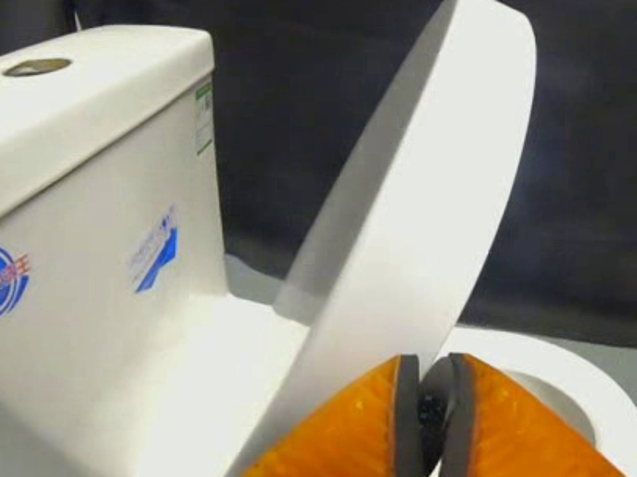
the spot at <521, 258> camera distance: 109.1 centimetres
direct distance the spot at <276, 57>–the spot at <237, 177>: 33.6 centimetres
the spot at <30, 13> range from camera: 83.8 centimetres
the spot at <237, 177> or the spot at <276, 57> in front: the spot at <276, 57>
farther from camera (the spot at <528, 371> vs the spot at <370, 91>): the spot at <370, 91>
3D distance between the spot at <528, 371> and the spot at <521, 258>: 59.1 centimetres
the spot at <583, 227> depth value: 100.8 centimetres
